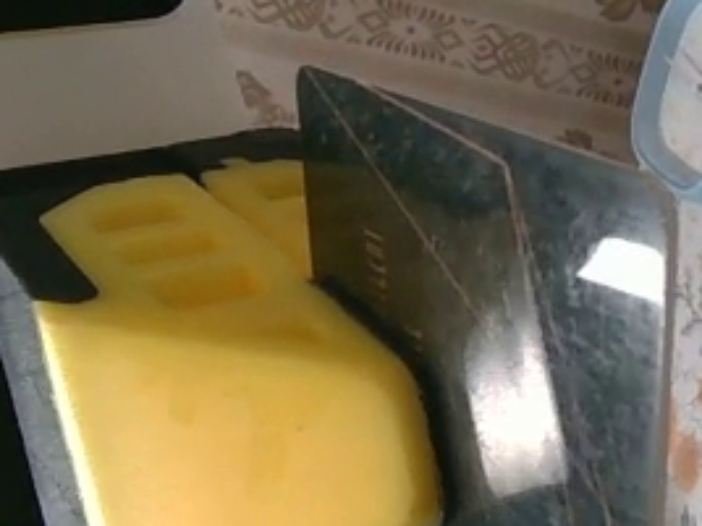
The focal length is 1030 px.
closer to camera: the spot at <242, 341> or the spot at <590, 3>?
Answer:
The spot at <242, 341>.
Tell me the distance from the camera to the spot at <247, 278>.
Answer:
11cm.
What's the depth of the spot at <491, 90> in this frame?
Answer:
65cm.
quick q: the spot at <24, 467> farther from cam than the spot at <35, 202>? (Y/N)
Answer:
Y.
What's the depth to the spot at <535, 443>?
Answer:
7cm.
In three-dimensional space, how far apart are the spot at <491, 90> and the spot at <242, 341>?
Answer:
58cm.
